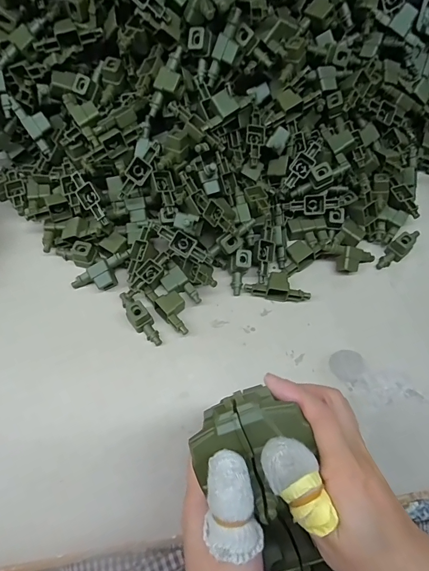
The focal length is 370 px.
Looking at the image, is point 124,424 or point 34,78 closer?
point 124,424

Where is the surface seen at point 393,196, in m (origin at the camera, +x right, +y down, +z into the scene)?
(0.207, -0.101, 0.440)

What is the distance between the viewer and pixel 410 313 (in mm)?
391

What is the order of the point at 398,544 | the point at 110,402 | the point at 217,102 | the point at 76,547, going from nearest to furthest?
the point at 398,544, the point at 76,547, the point at 110,402, the point at 217,102

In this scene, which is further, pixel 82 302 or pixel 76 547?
pixel 82 302

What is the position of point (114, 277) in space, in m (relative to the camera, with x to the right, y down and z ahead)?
(-0.105, -0.006, 0.392)

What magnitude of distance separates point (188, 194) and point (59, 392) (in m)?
0.23

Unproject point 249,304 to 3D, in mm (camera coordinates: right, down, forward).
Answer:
(37, 21, 394)

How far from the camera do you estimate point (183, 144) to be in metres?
0.40

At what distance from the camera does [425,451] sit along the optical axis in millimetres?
333

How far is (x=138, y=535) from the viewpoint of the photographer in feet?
0.97

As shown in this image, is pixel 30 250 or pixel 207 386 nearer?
pixel 207 386

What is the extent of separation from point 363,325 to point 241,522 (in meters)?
0.25

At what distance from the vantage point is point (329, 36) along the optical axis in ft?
1.42

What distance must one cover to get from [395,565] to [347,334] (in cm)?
21.8

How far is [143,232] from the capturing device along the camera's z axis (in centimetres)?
39.7

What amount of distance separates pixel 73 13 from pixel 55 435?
0.42m

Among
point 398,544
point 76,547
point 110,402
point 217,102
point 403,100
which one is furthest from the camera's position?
point 403,100

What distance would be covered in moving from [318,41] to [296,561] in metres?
0.50

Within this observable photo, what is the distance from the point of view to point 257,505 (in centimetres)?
20.7

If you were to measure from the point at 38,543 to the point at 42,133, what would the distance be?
1.325 feet

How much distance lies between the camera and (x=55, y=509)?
0.30 m

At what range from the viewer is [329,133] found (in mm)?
435
